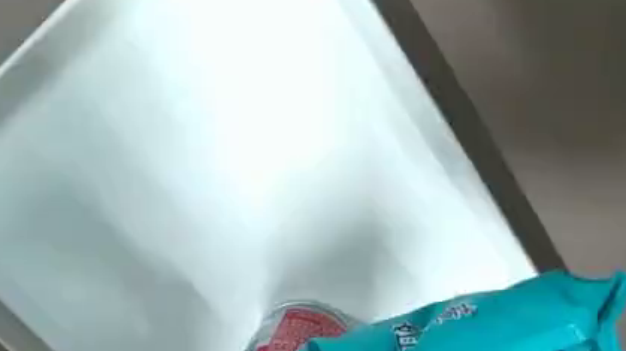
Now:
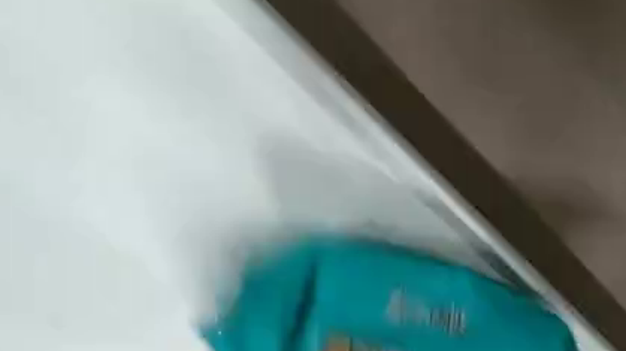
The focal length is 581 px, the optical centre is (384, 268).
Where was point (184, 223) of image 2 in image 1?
[287, 198]
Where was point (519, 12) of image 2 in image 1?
[566, 94]
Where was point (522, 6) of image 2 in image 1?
[568, 90]
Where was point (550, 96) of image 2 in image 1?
[576, 154]
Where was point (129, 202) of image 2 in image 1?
[250, 173]
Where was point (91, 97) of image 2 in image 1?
[253, 91]
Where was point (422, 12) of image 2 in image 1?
[502, 81]
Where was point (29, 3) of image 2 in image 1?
[236, 20]
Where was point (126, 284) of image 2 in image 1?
[222, 239]
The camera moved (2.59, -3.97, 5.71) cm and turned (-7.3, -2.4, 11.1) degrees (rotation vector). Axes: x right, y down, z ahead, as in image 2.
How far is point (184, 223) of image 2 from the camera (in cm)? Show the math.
Match in image 1: (287, 198)
Lens distortion: small
Corrected for the turn = (287, 198) rotated by (7.3, 2.4, -11.1) degrees = (291, 141)
Parallax in x = 291 − 184 = 107 px
Pixels from centre = 291 − 384 = -93 px
Depth = (focal length × move right − pixels from centre × move ahead) ÷ parallax = (581 × 2.59 − (-93) × 5.71) ÷ 107 = (1504.79 − (-531.03)) ÷ 107 = 2035.82 ÷ 107 = 19.0 cm
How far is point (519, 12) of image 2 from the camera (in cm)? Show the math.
Match in image 1: (566, 94)
Lens distortion: small
Corrected for the turn = (566, 94) rotated by (7.3, 2.4, -11.1) degrees = (556, -30)
Parallax in y = -30 − 12 = -42 px
Pixels from centre = -30 − 268 = -298 px
Depth = (focal length × move down − pixels from centre × move ahead) ÷ parallax = (581 × (-3.97) − (-298) × 5.71) ÷ (-42) = (-2306.57 − (-1701.58)) ÷ (-42) = -604.99 ÷ (-42) = 14.4 cm
